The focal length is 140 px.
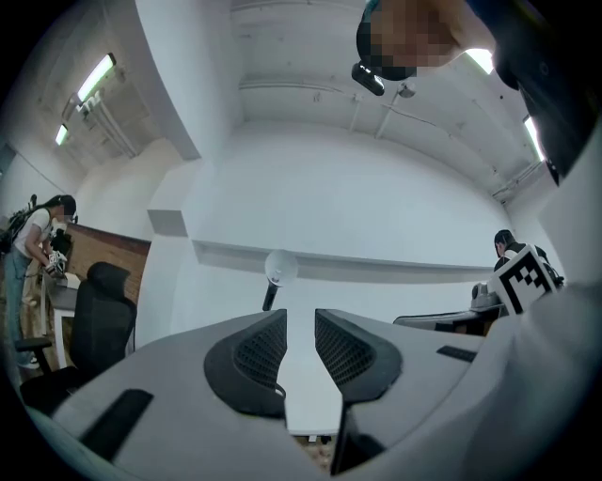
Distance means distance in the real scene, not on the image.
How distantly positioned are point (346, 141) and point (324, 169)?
23.63 inches

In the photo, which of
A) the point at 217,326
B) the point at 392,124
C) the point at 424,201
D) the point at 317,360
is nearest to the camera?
the point at 217,326

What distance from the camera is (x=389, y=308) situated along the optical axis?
0.919 metres

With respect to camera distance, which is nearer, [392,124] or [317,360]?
[317,360]

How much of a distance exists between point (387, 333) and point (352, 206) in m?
1.069

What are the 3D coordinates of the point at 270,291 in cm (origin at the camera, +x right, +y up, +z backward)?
(-14.0, -23.3, -60.2)

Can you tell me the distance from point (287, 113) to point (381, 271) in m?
1.941

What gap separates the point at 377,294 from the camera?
956 mm

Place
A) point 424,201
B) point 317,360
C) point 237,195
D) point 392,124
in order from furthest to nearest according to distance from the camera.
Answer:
point 392,124 > point 424,201 > point 237,195 > point 317,360

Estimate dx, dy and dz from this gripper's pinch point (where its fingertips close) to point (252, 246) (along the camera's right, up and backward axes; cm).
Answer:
(-32.3, 0.8, -76.5)

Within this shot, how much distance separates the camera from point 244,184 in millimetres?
1045

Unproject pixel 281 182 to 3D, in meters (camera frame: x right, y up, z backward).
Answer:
(-0.159, 0.450, -1.067)

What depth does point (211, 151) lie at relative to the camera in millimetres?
1018

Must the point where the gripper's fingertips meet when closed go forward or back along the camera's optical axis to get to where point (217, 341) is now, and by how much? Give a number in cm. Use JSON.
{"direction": "back", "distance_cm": 5.1}

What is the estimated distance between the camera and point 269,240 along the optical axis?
0.895 meters

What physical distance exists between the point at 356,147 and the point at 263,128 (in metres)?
1.064

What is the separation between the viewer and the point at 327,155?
1228 millimetres

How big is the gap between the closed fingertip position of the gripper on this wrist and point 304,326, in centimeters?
92.0

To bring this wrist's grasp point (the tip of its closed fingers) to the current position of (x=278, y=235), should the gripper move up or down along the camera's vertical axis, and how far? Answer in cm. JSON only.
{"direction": "up", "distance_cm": 8.1}

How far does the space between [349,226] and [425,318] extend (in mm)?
881

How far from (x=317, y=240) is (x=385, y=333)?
0.851 m

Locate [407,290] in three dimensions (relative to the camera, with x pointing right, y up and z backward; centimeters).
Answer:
(87.0, -42.3, -97.1)

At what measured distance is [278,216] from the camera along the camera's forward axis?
0.957 metres

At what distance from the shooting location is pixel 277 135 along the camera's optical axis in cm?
130.9

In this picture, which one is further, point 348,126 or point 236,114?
point 348,126

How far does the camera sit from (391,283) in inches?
39.02

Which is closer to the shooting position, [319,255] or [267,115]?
[319,255]
